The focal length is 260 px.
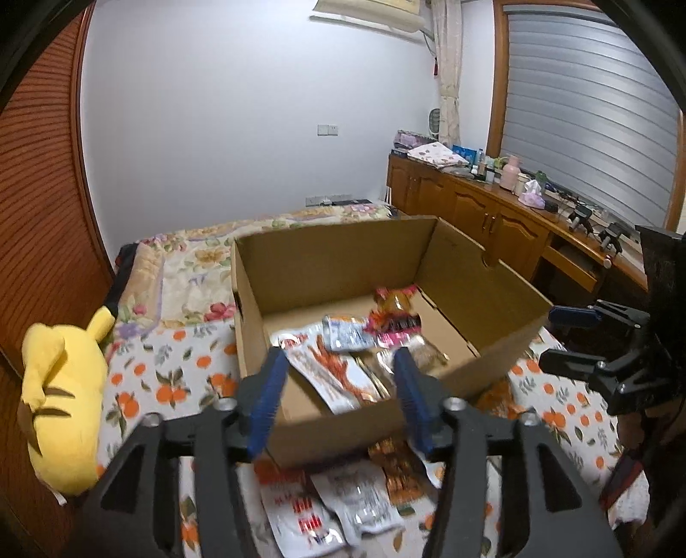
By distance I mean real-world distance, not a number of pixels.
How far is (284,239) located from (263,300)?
0.303 ft

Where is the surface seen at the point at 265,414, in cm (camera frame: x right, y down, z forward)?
(-2.6, 4.4, 7.9)

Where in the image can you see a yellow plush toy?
(60, 399)

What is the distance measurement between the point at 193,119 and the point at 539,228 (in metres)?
2.23

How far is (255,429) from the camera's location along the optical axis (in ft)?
0.23

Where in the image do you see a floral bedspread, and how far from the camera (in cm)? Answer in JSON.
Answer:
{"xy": [193, 266], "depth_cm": 93.8}

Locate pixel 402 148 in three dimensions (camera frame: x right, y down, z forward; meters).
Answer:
(0.517, -1.159, 1.977)

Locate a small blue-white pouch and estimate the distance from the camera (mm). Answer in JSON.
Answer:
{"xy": [347, 333], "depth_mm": 326}

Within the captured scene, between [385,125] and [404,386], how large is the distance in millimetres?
2353

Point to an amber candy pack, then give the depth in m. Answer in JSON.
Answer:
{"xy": [395, 301], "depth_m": 0.359}

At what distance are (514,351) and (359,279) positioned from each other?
0.24 metres

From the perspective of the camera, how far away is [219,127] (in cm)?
147.0

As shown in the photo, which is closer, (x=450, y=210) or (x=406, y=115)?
(x=450, y=210)

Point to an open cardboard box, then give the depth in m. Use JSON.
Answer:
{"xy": [330, 262], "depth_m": 0.360}

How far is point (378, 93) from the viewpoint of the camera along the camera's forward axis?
5.714 feet

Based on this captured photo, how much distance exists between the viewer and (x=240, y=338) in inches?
6.77

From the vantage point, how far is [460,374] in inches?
6.78

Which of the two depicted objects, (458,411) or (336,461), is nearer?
(458,411)

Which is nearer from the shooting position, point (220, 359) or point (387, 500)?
point (387, 500)

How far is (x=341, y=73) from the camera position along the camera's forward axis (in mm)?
1542

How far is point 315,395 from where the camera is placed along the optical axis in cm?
26.9

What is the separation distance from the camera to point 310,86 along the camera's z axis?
5.046 ft
